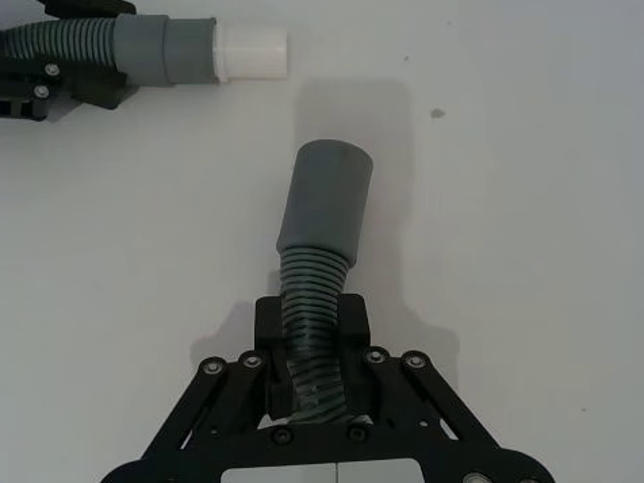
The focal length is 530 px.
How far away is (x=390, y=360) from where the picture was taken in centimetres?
15.3

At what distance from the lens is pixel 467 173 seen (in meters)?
0.181

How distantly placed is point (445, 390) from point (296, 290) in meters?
0.054

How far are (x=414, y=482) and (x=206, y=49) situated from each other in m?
0.144

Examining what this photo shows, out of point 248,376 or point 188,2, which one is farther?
point 188,2

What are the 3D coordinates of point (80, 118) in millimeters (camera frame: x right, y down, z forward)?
(-88, -45, 189)

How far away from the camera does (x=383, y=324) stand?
166 mm

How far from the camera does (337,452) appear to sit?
0.112 meters

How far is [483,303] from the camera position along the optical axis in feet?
0.551

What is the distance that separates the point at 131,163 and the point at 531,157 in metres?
0.136

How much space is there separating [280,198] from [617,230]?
0.357ft

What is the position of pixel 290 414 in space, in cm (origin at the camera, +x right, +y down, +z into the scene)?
(-0.9, 5.0, 15.3)

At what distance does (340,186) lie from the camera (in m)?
0.173

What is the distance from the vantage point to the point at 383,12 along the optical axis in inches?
7.92

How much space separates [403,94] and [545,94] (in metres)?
0.049

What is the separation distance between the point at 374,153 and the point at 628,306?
0.303ft

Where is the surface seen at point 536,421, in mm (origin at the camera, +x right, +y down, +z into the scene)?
(62, 52, 156)

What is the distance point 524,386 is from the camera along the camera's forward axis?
6.28 inches

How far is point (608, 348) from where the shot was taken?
163mm
